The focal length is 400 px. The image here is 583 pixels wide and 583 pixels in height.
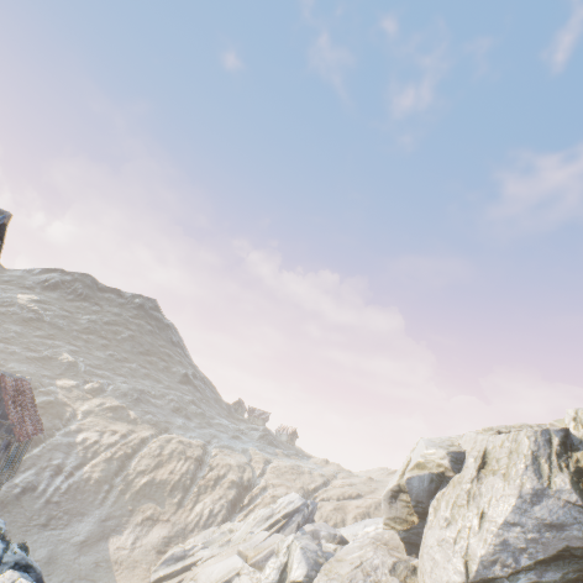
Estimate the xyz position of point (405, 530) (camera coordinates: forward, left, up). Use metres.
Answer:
(30.35, -8.95, -18.96)

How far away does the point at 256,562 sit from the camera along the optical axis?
33847mm

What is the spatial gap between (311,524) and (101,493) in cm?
2504

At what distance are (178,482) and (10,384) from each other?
3538 cm

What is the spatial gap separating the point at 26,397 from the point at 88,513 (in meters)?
24.1

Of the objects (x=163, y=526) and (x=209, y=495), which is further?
(x=209, y=495)

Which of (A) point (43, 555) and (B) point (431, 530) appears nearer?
(B) point (431, 530)

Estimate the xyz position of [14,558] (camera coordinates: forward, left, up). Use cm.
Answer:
(1342, 1010, -977)

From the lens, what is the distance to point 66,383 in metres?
67.8

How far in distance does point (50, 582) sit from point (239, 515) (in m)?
21.6

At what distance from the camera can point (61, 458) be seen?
1814 inches

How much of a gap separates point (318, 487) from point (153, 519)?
27207 millimetres

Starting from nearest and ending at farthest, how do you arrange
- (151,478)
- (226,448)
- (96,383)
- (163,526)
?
(163,526) < (151,478) < (226,448) < (96,383)

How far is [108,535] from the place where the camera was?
128 ft

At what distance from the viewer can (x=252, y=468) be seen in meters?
64.1

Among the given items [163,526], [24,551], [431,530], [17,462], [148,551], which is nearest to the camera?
[24,551]

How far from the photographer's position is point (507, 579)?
20942 millimetres

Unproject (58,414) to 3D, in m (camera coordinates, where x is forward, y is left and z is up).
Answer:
(55.73, 34.25, -18.24)

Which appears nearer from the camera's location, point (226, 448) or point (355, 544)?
point (355, 544)

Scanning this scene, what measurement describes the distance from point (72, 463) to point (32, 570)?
38805mm

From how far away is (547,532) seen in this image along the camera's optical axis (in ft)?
69.5

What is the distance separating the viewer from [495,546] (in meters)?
21.9

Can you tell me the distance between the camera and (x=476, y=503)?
25.0 meters
